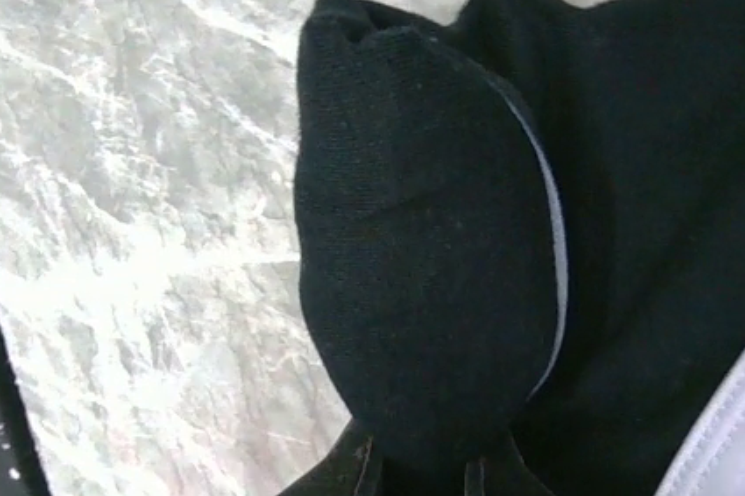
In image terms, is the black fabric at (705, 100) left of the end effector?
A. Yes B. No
B

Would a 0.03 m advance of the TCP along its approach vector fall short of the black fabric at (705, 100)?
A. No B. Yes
A

